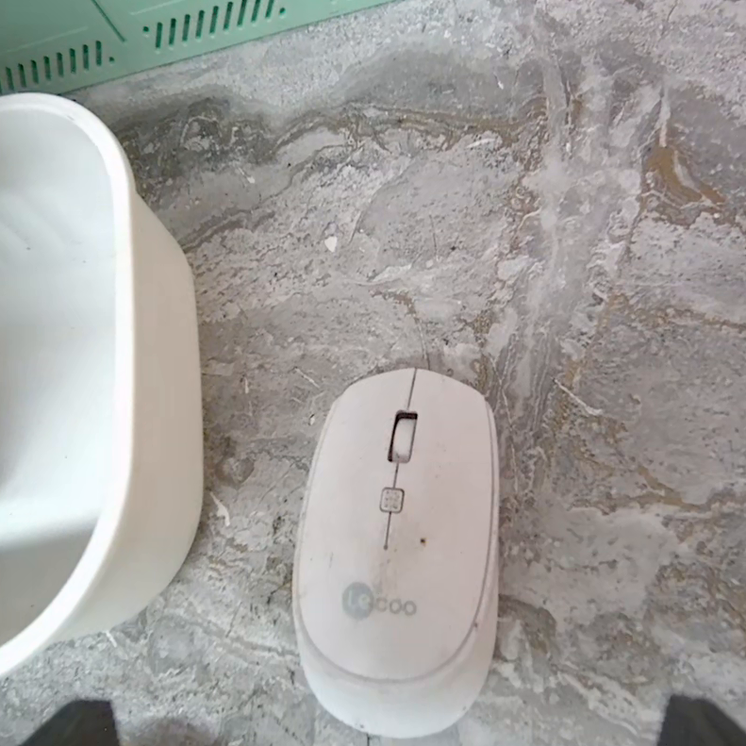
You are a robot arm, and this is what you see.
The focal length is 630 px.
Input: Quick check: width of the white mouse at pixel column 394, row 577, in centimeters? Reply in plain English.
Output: 5.8cm, roughly.
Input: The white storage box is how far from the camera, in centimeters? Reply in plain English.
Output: It's roughly 26.8cm from the lens.
